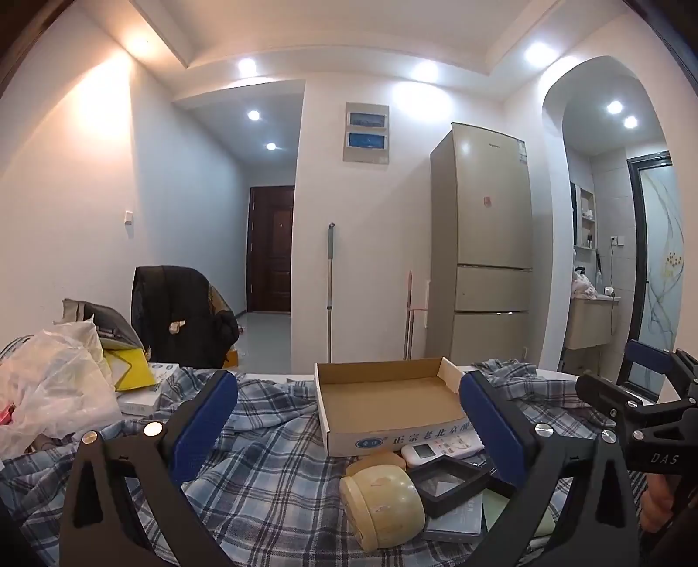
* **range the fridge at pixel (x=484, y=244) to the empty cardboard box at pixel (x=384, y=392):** 116.8 cm.
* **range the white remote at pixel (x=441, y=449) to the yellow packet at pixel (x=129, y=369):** 49.2 cm.
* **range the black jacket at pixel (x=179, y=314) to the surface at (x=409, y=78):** 234.0 cm.
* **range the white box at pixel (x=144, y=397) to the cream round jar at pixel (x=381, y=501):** 36.1 cm.
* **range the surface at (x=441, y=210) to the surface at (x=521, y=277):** 63.4 cm.
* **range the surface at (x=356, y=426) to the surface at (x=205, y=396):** 29.3 cm.
